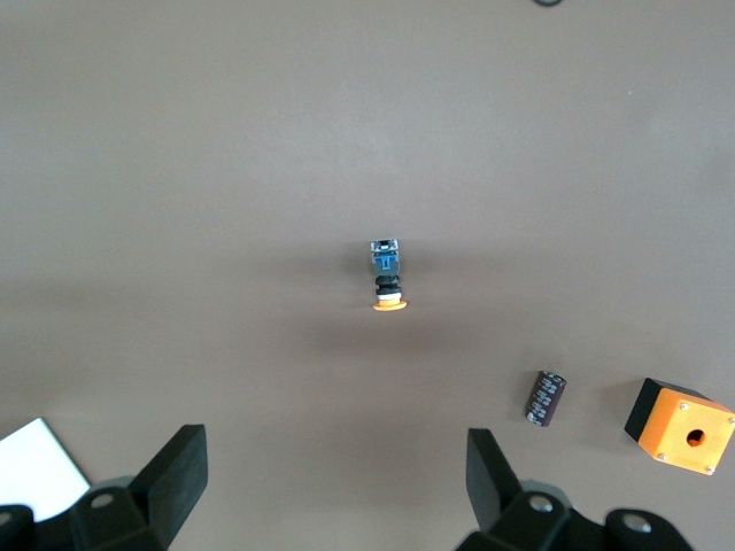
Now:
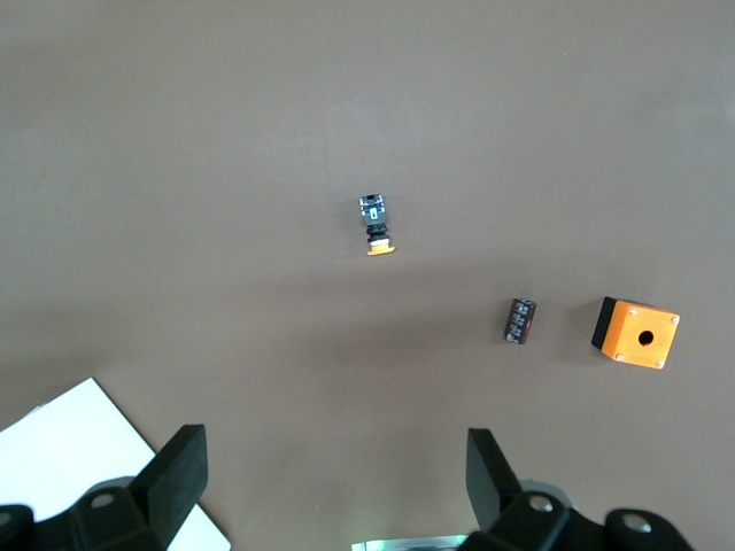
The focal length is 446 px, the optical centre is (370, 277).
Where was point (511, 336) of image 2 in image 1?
[533, 416]
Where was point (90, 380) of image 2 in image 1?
[39, 422]
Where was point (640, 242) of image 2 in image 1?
[694, 320]
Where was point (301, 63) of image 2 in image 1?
[315, 76]
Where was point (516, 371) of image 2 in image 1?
[533, 453]
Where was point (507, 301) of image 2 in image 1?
[531, 373]
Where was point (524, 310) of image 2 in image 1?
[551, 388]
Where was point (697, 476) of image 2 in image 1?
out of view
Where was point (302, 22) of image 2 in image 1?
[321, 27]
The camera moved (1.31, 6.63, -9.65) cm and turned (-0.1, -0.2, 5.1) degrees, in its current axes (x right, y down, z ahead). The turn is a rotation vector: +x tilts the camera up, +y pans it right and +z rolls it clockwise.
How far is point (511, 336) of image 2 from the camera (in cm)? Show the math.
Match in image 1: (533, 416)
Lens distortion: small
Without the rotation = (533, 416) rotated by (0.1, 0.2, -5.1) degrees = (546, 400)
Parallax in y = 400 - 336 = 64 px
Pixels from centre = 400 - 277 = 123 px
Depth = (focal length * move down - pixels from centre * move ahead) / parallax = (446 * 6.63 - 123 * (-9.65)) / 64 = (2956.98 - (-1186.95)) / 64 = 4143.93 / 64 = 64.7 cm
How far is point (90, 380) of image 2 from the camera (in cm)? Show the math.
Match in image 1: (39, 422)
Lens distortion: small
Without the rotation = (39, 422) rotated by (0.1, 0.2, -5.1) degrees = (56, 449)
Parallax in y = 449 - 380 = 69 px
Pixels from centre = 449 - 277 = 172 px
Depth = (focal length * move down - pixels from centre * move ahead) / parallax = (446 * 6.63 - 172 * (-9.65)) / 69 = (2956.98 - (-1659.8)) / 69 = 4616.78 / 69 = 66.9 cm
